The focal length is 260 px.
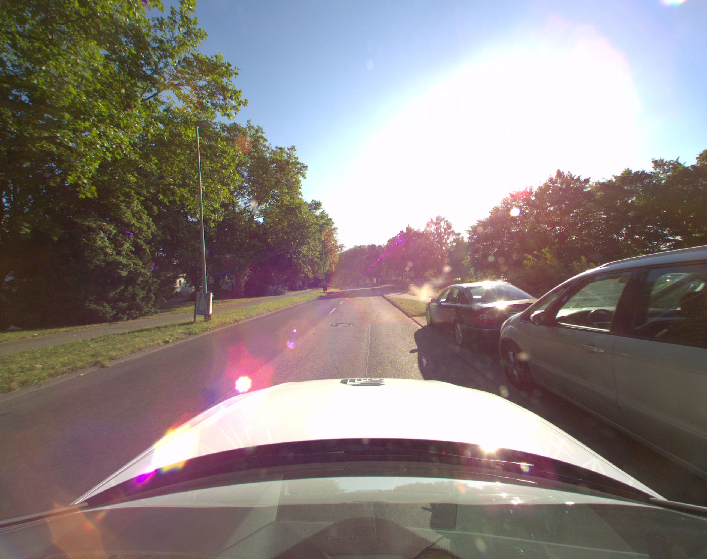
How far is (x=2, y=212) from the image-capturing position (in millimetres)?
13165

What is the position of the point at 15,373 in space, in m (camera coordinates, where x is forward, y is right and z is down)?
(4.75, -6.16, 1.70)

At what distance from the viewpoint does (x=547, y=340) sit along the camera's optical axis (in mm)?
2985

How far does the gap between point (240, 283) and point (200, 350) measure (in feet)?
78.2

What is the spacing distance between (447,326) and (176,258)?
19190mm

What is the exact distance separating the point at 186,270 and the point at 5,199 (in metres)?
10.6

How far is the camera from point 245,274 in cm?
2950

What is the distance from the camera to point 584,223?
967 inches

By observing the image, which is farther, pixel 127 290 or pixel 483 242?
pixel 483 242

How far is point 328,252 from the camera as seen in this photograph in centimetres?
5411

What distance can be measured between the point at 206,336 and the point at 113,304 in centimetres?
833

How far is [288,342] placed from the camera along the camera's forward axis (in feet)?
22.8

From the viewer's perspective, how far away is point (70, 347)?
682 cm

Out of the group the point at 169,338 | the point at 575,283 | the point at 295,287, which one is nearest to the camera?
the point at 575,283

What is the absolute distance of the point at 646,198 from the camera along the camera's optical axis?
77.6 ft

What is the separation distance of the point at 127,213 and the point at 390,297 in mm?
19222

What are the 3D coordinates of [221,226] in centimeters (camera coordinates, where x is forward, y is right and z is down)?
(3031, -1564, -576)

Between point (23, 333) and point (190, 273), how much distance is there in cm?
1338

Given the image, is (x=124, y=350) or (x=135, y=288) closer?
(x=124, y=350)

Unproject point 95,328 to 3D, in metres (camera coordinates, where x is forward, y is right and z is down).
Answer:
(11.55, -11.47, 2.17)

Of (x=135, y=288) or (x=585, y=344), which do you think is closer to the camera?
(x=585, y=344)

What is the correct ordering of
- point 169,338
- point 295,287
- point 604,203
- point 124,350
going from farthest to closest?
point 295,287 → point 604,203 → point 169,338 → point 124,350

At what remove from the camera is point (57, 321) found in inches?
478
